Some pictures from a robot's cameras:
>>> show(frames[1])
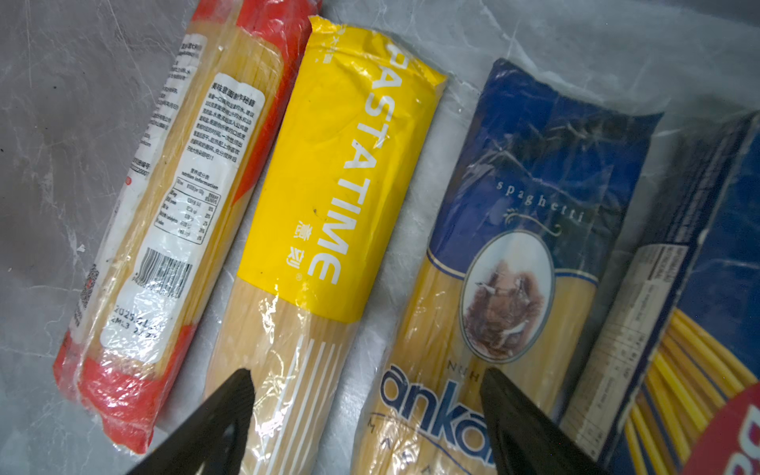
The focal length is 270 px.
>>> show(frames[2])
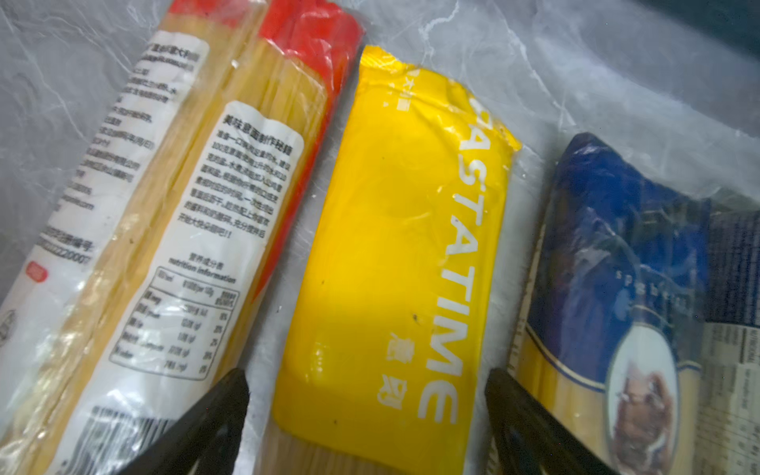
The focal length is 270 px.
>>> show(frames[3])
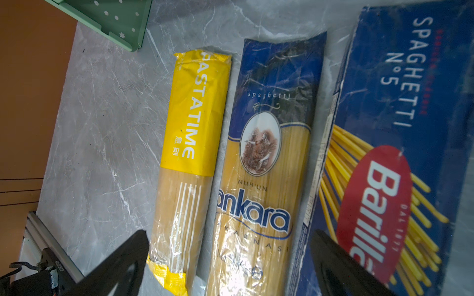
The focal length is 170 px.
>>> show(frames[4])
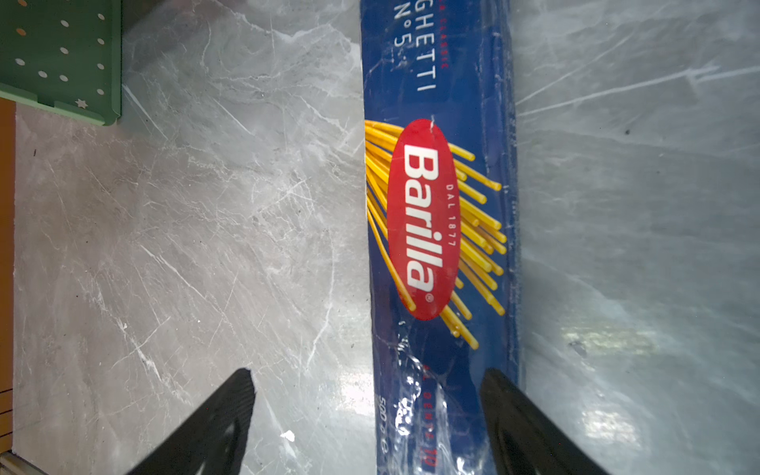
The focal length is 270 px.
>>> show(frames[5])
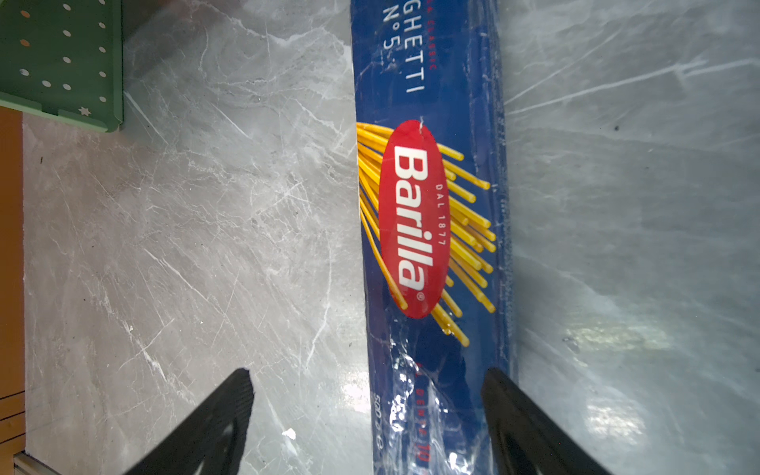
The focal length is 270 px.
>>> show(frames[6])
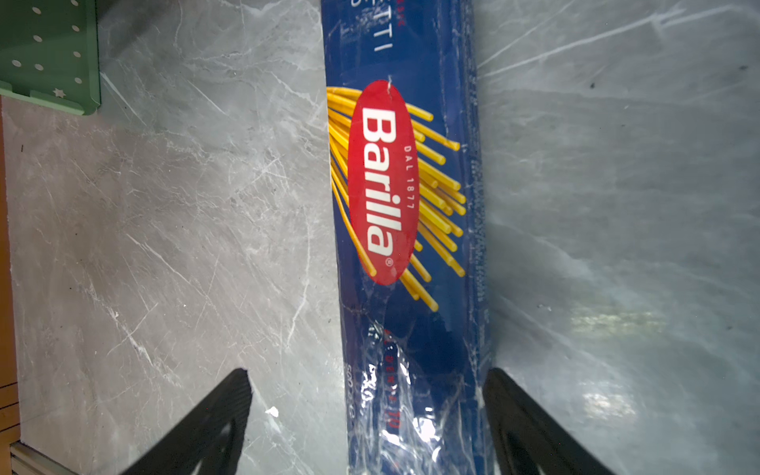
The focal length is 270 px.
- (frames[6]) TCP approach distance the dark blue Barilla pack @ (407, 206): 4.3 cm
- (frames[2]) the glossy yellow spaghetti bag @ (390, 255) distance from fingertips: 4.3 cm
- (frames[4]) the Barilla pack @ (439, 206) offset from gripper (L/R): 3.2 cm right
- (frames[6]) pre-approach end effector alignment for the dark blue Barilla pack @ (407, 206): 1.7 cm right; 4.5 cm up
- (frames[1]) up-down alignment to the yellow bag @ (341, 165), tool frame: 5.3 cm up
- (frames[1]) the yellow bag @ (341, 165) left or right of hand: left
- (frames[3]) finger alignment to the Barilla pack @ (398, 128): 10.2 cm right; 5.0 cm up
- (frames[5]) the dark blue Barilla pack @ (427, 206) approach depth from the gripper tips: 4.9 cm
